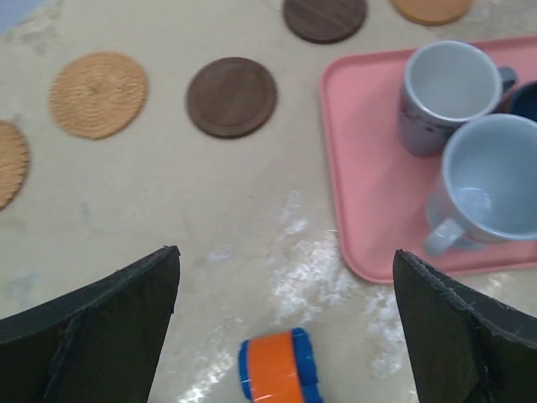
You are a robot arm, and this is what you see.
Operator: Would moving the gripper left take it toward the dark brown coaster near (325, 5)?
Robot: No
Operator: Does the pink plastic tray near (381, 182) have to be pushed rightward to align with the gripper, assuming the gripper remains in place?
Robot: No
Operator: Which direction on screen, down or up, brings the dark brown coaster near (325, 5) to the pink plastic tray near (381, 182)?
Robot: Down
